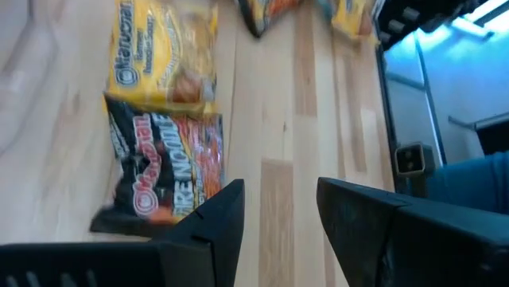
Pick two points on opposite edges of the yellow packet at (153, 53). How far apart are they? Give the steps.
Real size ≈ 10.4 cm
Edge pixels: (111, 51), (212, 58)
Size in the image = √((212 - 111)² + (58 - 51)²) = 101 px
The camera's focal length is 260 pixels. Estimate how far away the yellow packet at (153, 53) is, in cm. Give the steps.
Depth = focal length × real size / size in the image = 260 × 10.4 / 101 = 26.8 cm
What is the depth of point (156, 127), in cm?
23.1
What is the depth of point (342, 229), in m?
0.081
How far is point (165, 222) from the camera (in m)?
0.223
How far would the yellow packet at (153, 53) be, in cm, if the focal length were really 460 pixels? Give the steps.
Depth = focal length × real size / size in the image = 460 × 10.4 / 101 = 47.4 cm
